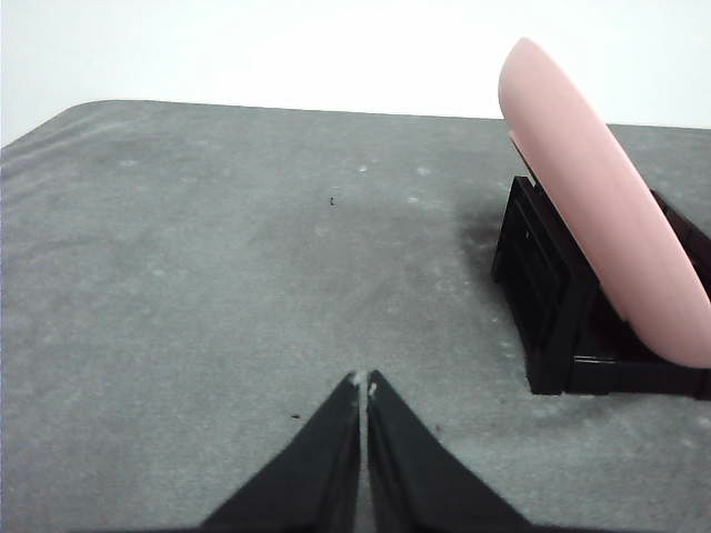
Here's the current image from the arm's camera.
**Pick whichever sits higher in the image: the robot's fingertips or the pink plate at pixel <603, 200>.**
The pink plate at pixel <603, 200>.

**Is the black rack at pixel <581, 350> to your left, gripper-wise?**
no

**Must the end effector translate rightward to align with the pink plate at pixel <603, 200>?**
yes

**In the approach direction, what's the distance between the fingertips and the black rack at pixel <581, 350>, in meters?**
About 0.135 m.

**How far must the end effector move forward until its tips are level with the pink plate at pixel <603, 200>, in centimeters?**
About 8.5 cm.

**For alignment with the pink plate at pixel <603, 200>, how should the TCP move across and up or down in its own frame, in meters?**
Right 0.090 m and up 0.027 m.

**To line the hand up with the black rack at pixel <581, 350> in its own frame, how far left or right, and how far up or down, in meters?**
Right 0.116 m and down 0.067 m.

